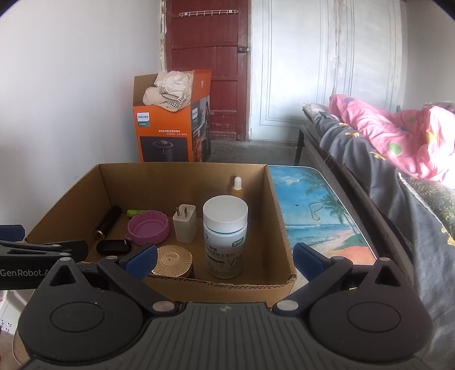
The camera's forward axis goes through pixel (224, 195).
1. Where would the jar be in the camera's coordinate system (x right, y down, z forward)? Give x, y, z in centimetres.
-0.1, 1.8, 21.3
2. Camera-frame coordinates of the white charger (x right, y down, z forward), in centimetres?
-5.9, 4.1, 30.2
